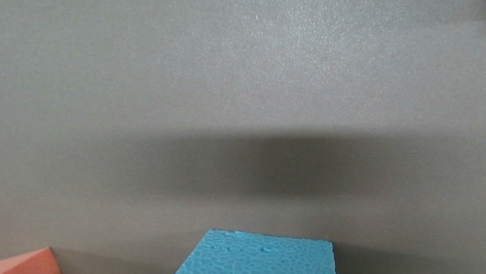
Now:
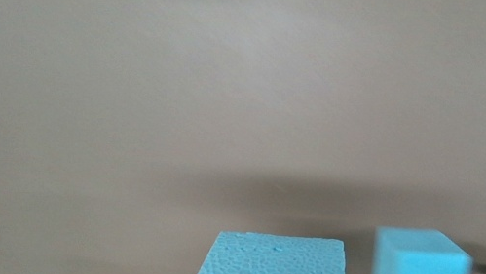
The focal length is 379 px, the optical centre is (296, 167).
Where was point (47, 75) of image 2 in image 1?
[399, 201]
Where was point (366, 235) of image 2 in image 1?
out of view
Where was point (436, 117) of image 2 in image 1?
out of view
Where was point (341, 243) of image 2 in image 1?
moved
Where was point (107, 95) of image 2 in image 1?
out of view
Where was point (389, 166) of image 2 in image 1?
out of view
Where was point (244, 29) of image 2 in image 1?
out of view
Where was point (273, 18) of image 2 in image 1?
out of view
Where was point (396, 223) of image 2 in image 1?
out of view
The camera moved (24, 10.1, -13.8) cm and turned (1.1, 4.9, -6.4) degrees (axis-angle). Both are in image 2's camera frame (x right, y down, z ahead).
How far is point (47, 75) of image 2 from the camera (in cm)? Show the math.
Match in image 1: (399, 201)
Lens distortion: small
Corrected for the turn = (399, 201) rotated by (-1.1, -4.9, 6.4) degrees = (360, 217)
Shift in x = 360 − 47 = 313 px
Pixels from centre = 360 − 296 = 64 px
Depth = (focal length × move right − pixels from centre × move ahead) ÷ shift = (379 × 24 − 64 × (-13.8)) ÷ 313 = (9096 − (-883.2)) ÷ 313 = 9979.2 ÷ 313 = 31.9 cm
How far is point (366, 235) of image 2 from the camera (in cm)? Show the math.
Match in image 1: out of view, so can't triangulate
Depth ≈ 35.1 cm
